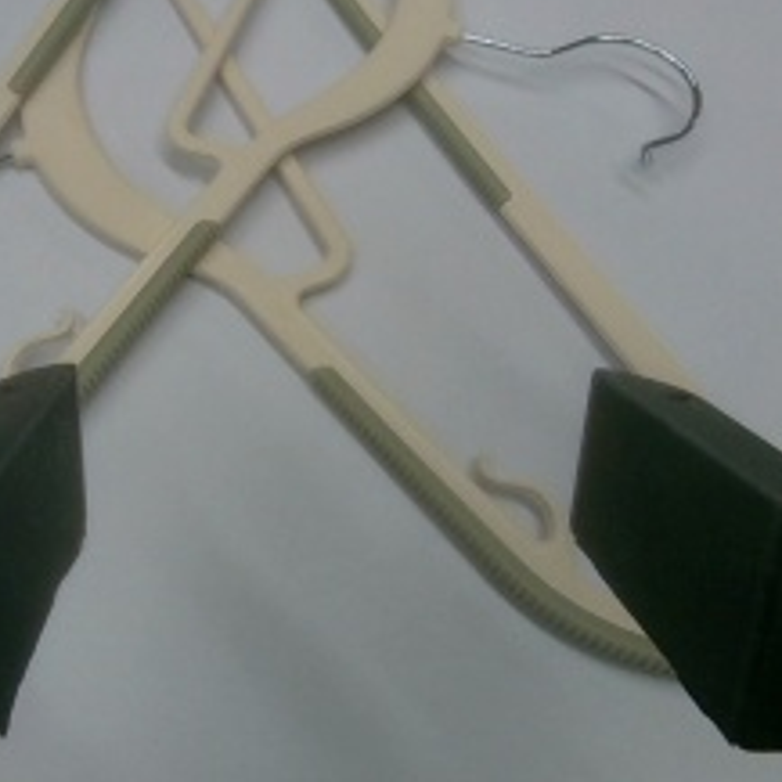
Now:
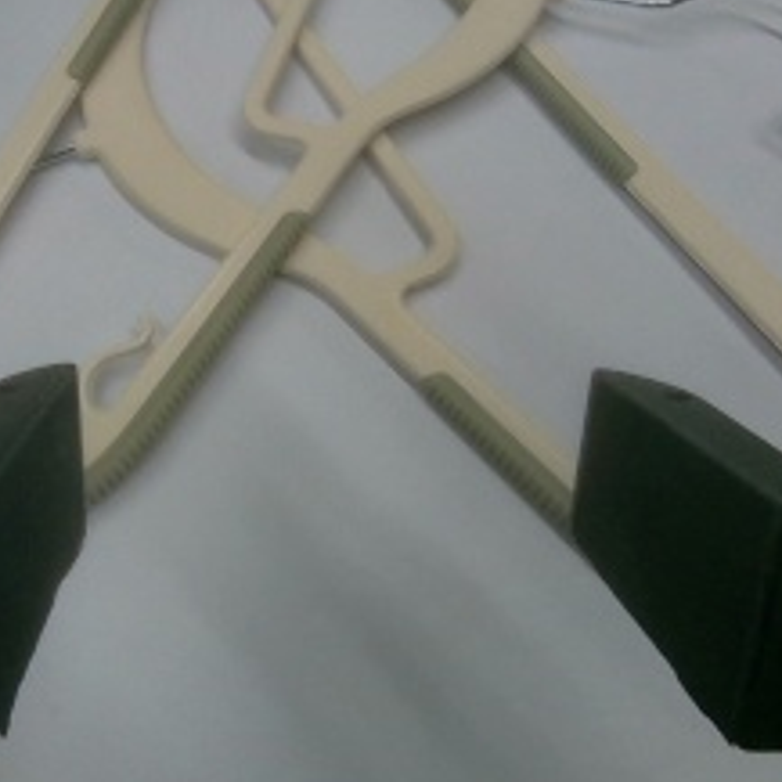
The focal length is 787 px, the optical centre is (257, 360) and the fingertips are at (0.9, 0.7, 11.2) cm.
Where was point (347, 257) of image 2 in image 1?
[252, 263]
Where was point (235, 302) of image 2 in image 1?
[148, 299]
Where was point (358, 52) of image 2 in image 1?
[274, 81]
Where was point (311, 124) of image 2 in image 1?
[228, 143]
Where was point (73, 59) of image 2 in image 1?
[15, 74]
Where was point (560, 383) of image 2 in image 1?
[434, 382]
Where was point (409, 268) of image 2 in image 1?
[305, 274]
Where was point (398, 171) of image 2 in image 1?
[302, 188]
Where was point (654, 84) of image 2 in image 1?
[531, 123]
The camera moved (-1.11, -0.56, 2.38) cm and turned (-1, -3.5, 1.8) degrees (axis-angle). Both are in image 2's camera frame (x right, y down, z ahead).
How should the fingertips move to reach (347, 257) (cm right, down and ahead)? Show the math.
Match in image 1: (252, 263)
Lens distortion: small
Corrected for the turn = (252, 263) rotated by (1, 3.5, -1.8) degrees = (297, 248)
Shift in x = 297 - 347 = -50 px
Pixels from centre = 297 - 257 = 40 px
Depth = (focal length × move right - pixels from centre × move ahead) / shift = (787 × (-1.11) - 40 × 2.38) / (-50) = (-873.57 - 95.2) / (-50) = -968.77 / (-50) = 19.4 cm
Right of the camera = (x - centre x) × depth / focal length = (347 - 257) × 19.4 / 787 = 2.2 cm
Down from the camera = (y - centre y) × depth / focal length = (257 - 360) × 19.4 / 787 = -2.5 cm
From the fingertips = (right, down, depth) - fingertips = (2.2, -2.5, 19.4) - (0.9, 0.7, 11.2) = (1.3, -3.2, 8.2) cm
Between the fingers? no
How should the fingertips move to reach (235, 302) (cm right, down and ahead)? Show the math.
Match in image 1: (148, 299)
Lens distortion: small
Corrected for the turn = (148, 299) rotated by (1, 3.5, -1.8) degrees = (194, 288)
Shift in x = 194 - 235 = -41 px
Pixels from centre = 194 - 257 = -63 px
Depth = (focal length × move right - pixels from centre × move ahead) / shift = (787 × (-1.11) - (-63) × 2.38) / (-41) = (-873.57 - (-149.94)) / (-41) = -723.63 / (-41) = 17.6 cm
Right of the camera = (x - centre x) × depth / focal length = (235 - 257) × 17.6 / 787 = -0.5 cm
Down from the camera = (y - centre y) × depth / focal length = (302 - 360) × 17.6 / 787 = -1.3 cm
From the fingertips = (right, down, depth) - fingertips = (-0.5, -1.3, 17.6) - (0.9, 0.7, 11.2) = (-1.4, -2.0, 6.4) cm
Between the fingers? no
